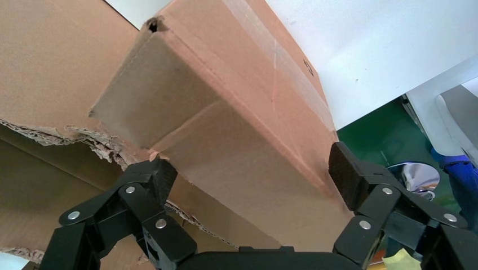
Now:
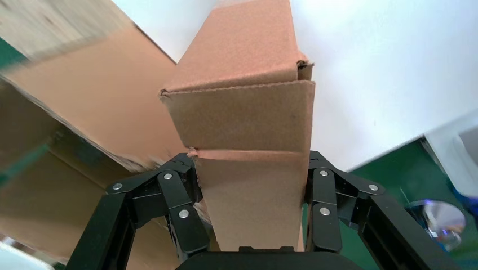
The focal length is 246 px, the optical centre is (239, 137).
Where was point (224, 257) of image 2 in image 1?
on the gripper
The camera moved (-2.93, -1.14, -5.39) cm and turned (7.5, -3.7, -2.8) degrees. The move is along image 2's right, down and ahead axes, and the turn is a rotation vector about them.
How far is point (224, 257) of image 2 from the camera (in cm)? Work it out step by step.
Same point in image 1: it moves with the camera, so can't triangulate
Depth by eye: about 7.2 cm
